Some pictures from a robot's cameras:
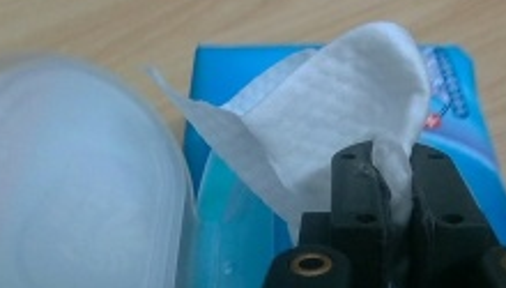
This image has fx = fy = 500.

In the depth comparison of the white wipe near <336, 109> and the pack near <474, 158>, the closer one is the white wipe.
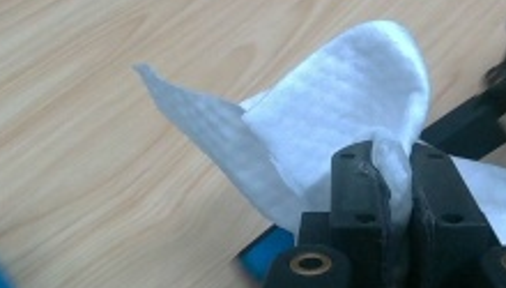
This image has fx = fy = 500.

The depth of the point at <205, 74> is 25.3 centimetres.
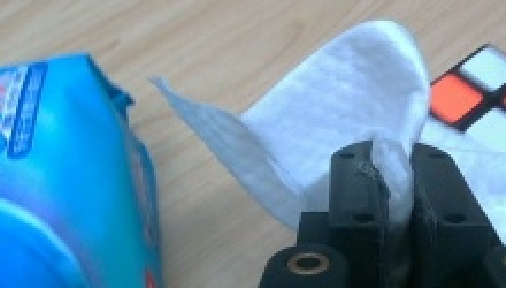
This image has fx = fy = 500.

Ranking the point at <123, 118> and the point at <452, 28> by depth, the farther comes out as the point at <452, 28>.
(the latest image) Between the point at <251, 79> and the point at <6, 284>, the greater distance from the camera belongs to the point at <251, 79>.
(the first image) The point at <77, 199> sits 12.6 centimetres from the camera.
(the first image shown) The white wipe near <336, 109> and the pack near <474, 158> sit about 6.7 centimetres from each other.
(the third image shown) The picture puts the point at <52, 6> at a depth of 30.5 centimetres.
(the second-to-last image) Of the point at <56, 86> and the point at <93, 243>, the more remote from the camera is the point at <56, 86>.
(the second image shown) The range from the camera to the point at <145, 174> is 22.2 centimetres.
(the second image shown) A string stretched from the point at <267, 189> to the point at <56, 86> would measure 17.9 centimetres.
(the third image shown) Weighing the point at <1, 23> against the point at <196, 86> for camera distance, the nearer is the point at <196, 86>.
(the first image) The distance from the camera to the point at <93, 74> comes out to 14.2 centimetres.
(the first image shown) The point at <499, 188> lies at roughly 15.2 centimetres from the camera.
